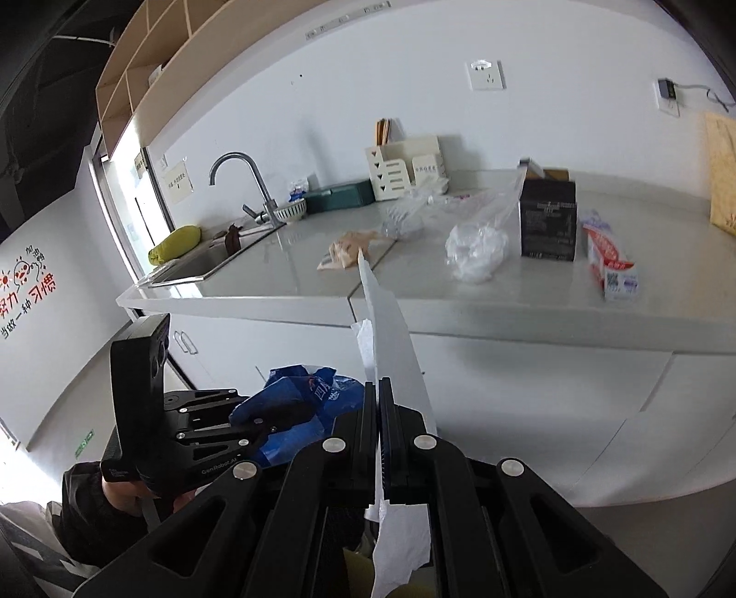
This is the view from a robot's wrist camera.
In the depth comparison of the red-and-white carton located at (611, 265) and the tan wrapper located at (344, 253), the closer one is the red-and-white carton.
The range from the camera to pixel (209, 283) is 61.2 centimetres.
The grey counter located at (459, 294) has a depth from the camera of 30.6 centimetres.
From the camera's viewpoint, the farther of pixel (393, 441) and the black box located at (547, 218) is the black box located at (547, 218).
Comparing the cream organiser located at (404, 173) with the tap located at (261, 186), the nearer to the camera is the cream organiser.
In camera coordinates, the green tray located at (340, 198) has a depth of 81.3 centimetres.
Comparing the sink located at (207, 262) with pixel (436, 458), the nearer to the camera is pixel (436, 458).
